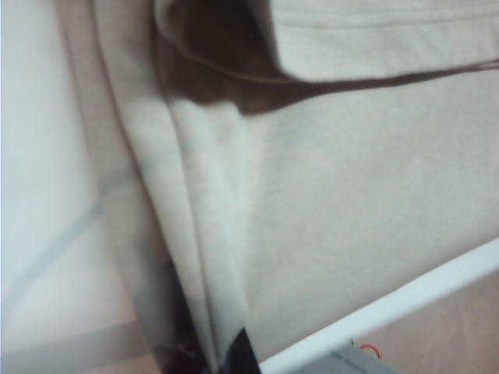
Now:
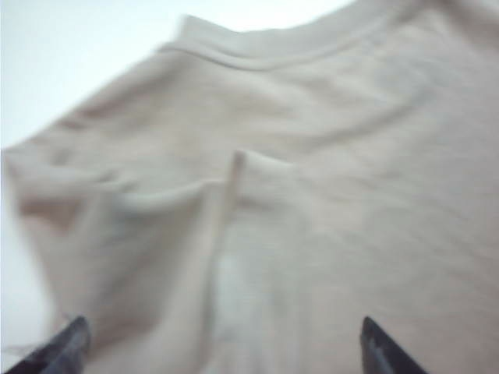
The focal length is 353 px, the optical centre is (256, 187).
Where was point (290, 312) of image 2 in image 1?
out of view
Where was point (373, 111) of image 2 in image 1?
out of view
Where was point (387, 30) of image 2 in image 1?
out of view
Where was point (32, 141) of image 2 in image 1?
out of view
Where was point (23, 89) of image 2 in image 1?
out of view
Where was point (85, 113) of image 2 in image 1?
out of view
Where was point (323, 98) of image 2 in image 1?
out of view
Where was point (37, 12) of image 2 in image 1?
out of view
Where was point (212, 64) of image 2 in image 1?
out of view
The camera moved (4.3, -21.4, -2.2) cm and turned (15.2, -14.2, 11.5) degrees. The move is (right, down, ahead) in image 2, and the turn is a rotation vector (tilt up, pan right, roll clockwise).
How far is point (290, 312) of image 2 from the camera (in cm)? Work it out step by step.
In image 1: out of view, so can't triangulate
Depth ≈ 18.0 cm
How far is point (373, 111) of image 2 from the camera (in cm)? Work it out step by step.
In image 1: out of view, so can't triangulate
Depth ≈ 21.5 cm
